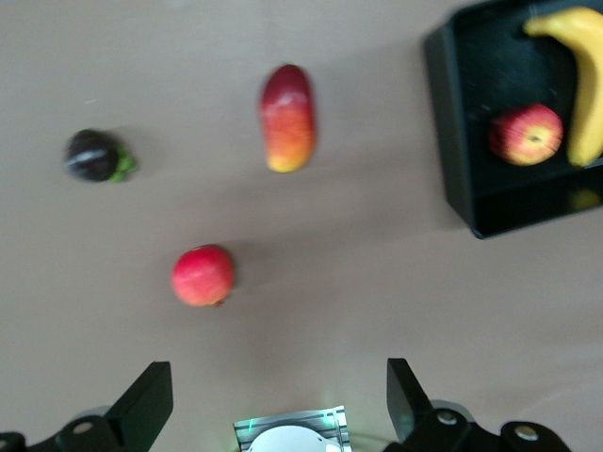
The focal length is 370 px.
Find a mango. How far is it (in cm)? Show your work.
Position in the image: (287, 118)
Opposite edges: (280, 67), (295, 169)
Size in the image = √((295 - 280)² + (169 - 67)²) = 103 px
Physical size ≈ 11.4 cm
Distance = focal length × physical size / size in the image = 370 × 11.4 / 103 = 41.0 cm
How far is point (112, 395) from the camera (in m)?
0.603
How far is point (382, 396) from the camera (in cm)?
62.4
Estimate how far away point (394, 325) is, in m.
0.572
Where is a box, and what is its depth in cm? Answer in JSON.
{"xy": [452, 141], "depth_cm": 41.1}
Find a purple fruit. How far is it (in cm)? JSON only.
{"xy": [91, 154], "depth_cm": 41.1}
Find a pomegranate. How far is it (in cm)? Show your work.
Position in the image: (203, 274)
Opposite edges: (172, 281), (235, 270)
Size in the image = √((235 - 172)² + (281 - 270)²) = 64 px
Physical size ≈ 8.2 cm
Distance = focal length × physical size / size in the image = 370 × 8.2 / 64 = 47.4 cm
